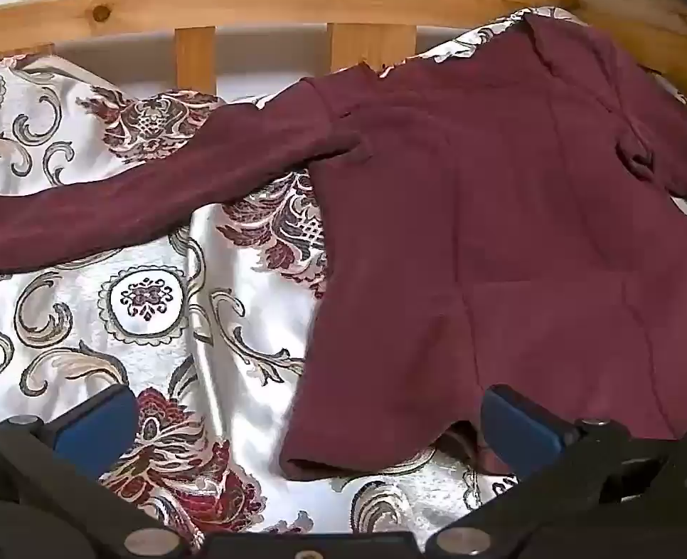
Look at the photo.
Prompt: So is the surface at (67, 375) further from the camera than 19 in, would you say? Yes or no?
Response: No.

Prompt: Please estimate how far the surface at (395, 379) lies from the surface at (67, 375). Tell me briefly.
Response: The estimated distance from the surface at (67, 375) to the surface at (395, 379) is 19.2 cm.

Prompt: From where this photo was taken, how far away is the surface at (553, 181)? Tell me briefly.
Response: The camera is separated from the surface at (553, 181) by 44.8 cm.

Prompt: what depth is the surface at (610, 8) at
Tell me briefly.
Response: The surface at (610, 8) has a depth from the camera of 63.0 cm.

